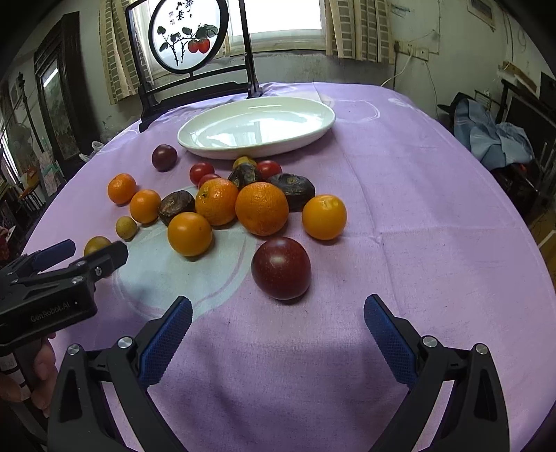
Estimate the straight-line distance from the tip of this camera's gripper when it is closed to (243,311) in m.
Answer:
0.031

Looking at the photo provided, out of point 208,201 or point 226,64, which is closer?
point 208,201

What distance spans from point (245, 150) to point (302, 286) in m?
0.172

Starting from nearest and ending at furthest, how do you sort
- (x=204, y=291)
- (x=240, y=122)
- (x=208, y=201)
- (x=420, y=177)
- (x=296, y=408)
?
(x=296, y=408) < (x=204, y=291) < (x=208, y=201) < (x=420, y=177) < (x=240, y=122)

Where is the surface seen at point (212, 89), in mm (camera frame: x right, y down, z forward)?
(-187, -411, 473)

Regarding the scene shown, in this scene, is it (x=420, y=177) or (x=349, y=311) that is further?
(x=420, y=177)

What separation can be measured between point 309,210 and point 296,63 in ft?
3.708

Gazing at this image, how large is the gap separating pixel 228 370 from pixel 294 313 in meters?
0.058

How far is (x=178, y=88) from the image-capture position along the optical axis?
0.950 meters

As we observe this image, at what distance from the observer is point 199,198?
18.1 centimetres

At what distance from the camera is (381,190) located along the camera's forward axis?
0.676ft

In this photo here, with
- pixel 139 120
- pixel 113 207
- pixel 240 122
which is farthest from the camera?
pixel 139 120

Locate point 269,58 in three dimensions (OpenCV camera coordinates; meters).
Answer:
(-0.052, -0.937, 0.839)

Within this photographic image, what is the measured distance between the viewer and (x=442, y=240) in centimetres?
15.5

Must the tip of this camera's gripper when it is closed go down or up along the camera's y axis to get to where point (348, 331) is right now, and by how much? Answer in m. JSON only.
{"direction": "down", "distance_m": 0.024}

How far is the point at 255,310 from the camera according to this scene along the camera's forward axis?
0.140 m

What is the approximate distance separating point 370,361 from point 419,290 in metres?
0.065

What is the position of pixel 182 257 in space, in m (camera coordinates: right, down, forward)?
(-0.085, 0.018, 0.175)

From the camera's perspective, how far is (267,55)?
0.826 meters

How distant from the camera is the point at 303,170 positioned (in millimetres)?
241

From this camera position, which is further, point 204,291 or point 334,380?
point 204,291

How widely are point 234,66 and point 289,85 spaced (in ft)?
0.623

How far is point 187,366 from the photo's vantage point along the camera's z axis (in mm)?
113

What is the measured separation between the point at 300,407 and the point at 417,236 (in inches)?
6.42

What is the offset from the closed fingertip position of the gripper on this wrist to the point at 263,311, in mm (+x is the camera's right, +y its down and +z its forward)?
(-11, 14, 9)

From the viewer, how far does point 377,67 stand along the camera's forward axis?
77.9cm

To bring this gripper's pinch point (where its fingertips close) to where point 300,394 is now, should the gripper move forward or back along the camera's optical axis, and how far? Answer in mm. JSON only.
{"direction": "back", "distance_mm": 29}
